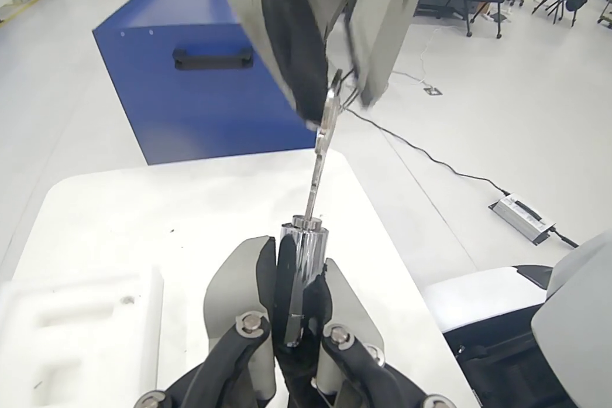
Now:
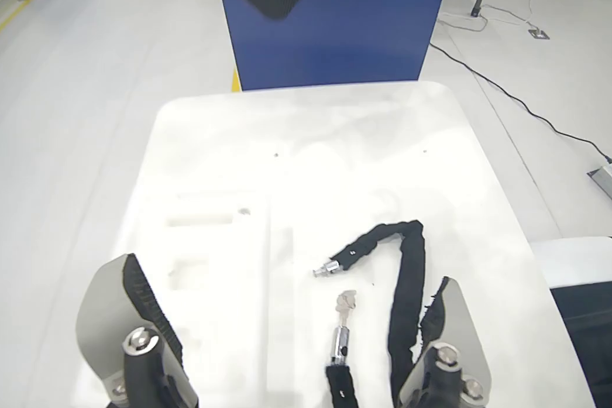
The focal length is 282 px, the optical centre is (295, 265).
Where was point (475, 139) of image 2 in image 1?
[367, 199]
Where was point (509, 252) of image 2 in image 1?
[404, 308]
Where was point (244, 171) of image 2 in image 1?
[136, 251]
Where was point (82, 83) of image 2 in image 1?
out of view
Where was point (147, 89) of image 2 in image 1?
[67, 156]
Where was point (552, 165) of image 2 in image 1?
[457, 203]
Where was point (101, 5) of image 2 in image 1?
[22, 74]
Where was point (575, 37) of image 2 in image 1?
[463, 91]
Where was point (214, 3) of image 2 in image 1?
hidden
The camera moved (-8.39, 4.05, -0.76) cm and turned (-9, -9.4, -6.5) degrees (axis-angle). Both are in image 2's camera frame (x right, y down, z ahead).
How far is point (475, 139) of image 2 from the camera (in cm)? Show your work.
Same point in image 1: (367, 199)
Lens distortion: too large to triangulate
Depth ≈ 48.1 cm
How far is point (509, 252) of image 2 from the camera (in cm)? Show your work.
Same point in image 1: (404, 308)
Lens distortion: too large to triangulate
Depth ≈ 38.0 cm
